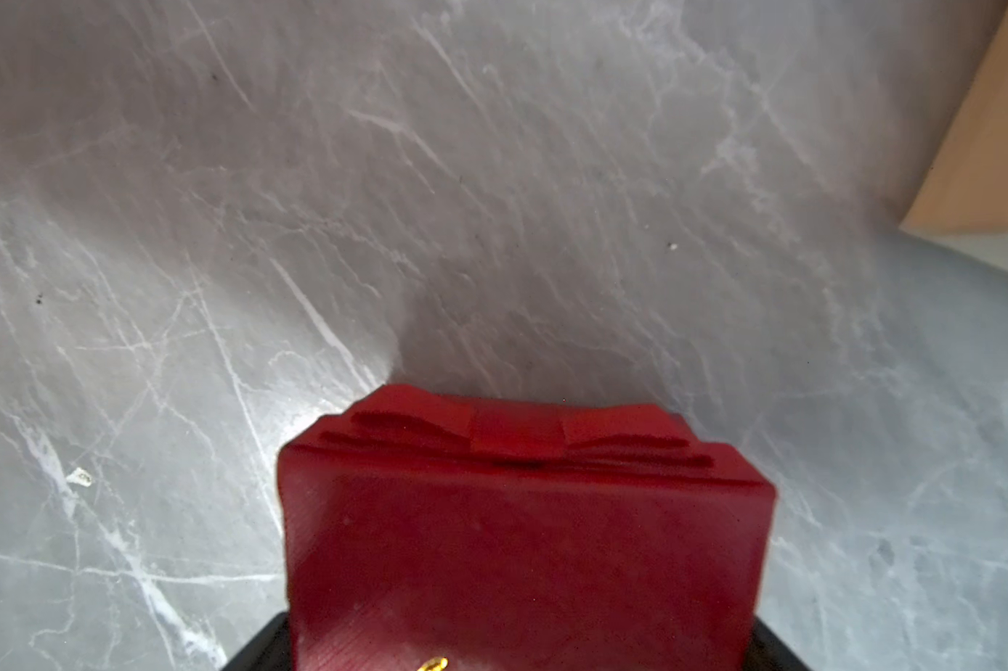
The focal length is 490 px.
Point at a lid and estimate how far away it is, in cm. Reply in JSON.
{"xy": [524, 534], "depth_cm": 8.2}
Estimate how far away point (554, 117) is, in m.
0.117
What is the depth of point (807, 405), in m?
0.126
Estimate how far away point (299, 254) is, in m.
0.129
